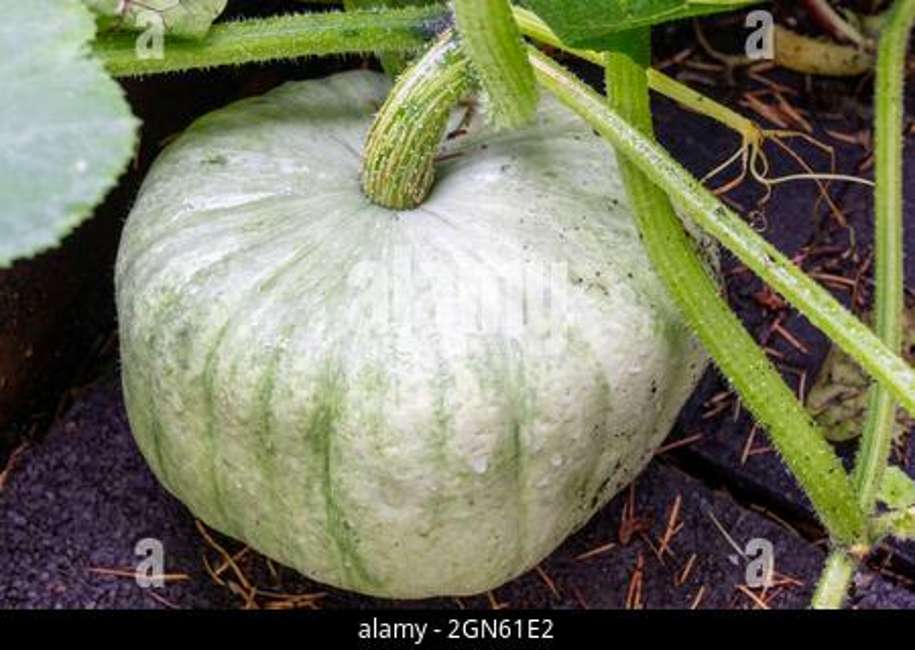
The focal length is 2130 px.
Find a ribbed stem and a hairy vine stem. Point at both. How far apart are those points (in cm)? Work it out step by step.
Ribbed stem: at (277, 39), depth ≈ 94.6 cm
Hairy vine stem: at (718, 315), depth ≈ 92.5 cm
Difference across the image ≈ 22.9 cm
Depth difference = 94.6 - 92.5 = 2.1 cm
Total distance = √(difference across the image² + depth difference²) = √(22.9² + 2.1²) = 23.0 cm
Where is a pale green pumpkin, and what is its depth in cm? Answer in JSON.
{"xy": [395, 342], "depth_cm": 91.4}
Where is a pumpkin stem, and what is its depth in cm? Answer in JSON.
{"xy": [413, 126], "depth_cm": 93.6}
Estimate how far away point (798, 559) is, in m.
1.09
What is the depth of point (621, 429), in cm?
96.7
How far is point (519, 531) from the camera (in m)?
0.97
